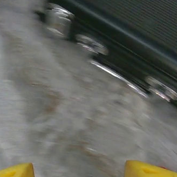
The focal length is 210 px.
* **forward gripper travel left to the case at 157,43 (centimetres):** 14.9
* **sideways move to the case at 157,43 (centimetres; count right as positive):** 8.3
